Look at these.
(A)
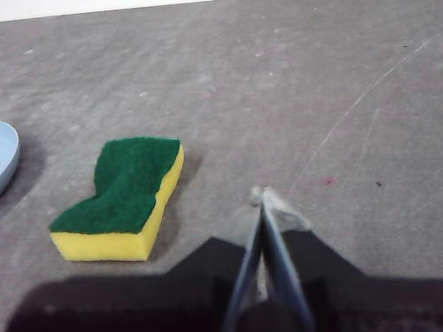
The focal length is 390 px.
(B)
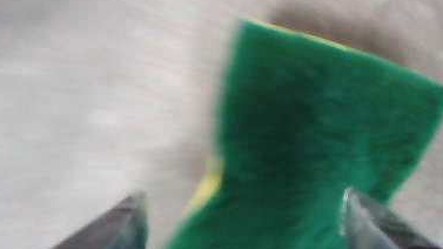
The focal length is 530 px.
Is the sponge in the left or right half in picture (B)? Right.
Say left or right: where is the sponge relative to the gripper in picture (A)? Left.
